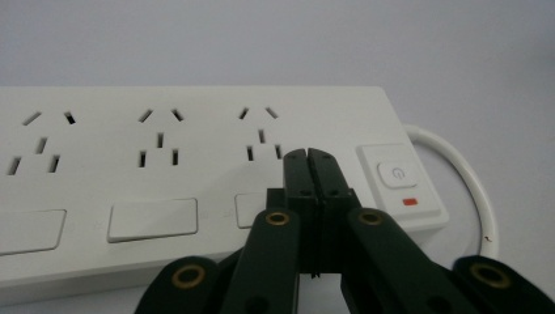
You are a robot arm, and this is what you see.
In camera coordinates, the spot at (169,136) has a depth of 12.2 cm.
Between the power button located at (397,174) and the spot at (135,24), the distance is 19.9 cm.
The distance from the camera to the power button located at (397,174) is 12.8 cm.
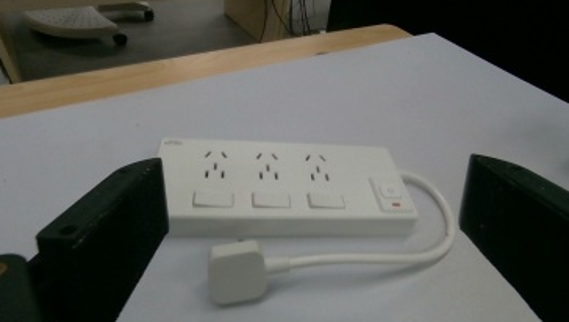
In camera coordinates, the spot at (363,211) has a depth of 26.9 cm.
Between the spot at (375,78) and the spot at (304,197), the distance is 28.2 cm.
The distance from the camera to the spot at (177,197) is 25.1 cm.
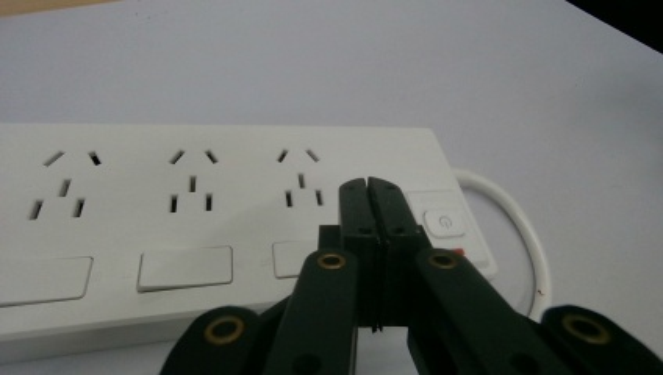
In camera coordinates, the power strip located at (194,227) has a depth of 12.3 cm.
Between the spot at (89,32) and the power strip located at (194,227), the distance is 17.9 cm.
The distance from the camera to the spot at (157,113) is 18.5 cm.
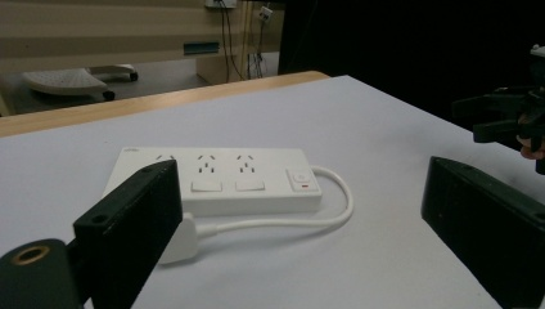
In camera coordinates, the power strip located at (219,178) has a depth of 29.0 cm.
Between the spot at (310,195) and the power strip located at (219,178), the distance is 9.7 cm.
The distance from the camera to the spot at (306,138) is 43.2 cm.
